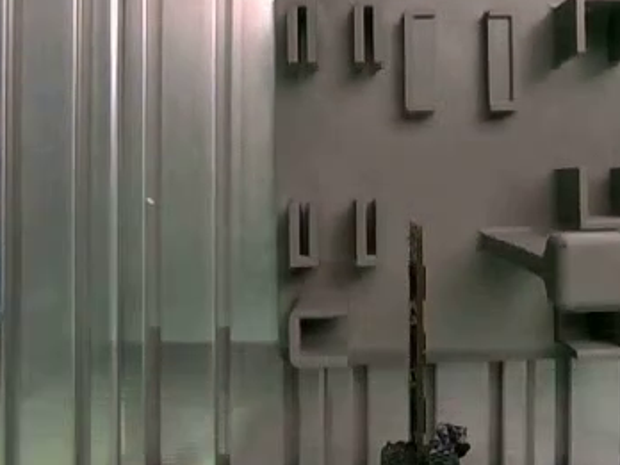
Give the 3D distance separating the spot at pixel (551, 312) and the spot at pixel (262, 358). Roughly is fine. Approximately 17 cm.
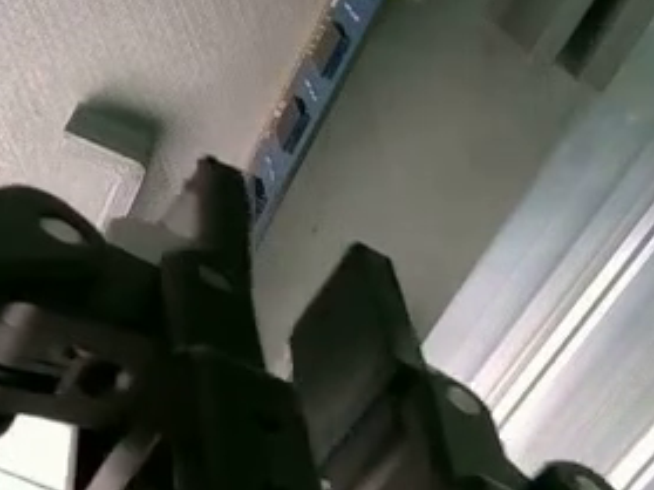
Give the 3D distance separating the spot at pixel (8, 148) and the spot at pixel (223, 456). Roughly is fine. Approximately 12 cm.
